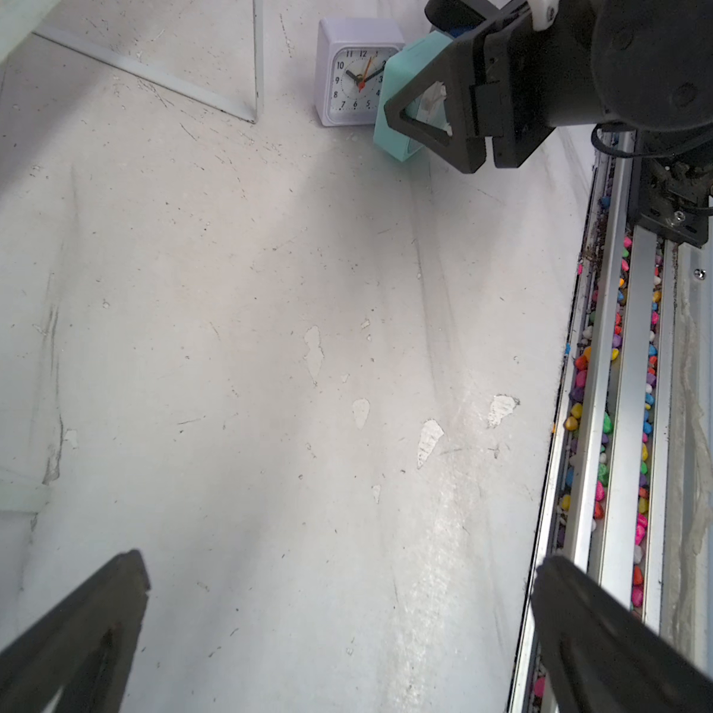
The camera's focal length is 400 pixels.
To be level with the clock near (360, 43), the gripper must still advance 28.2 centimeters.
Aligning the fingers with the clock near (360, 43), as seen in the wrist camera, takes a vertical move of 14.3 centimeters up.
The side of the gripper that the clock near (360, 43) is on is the right.
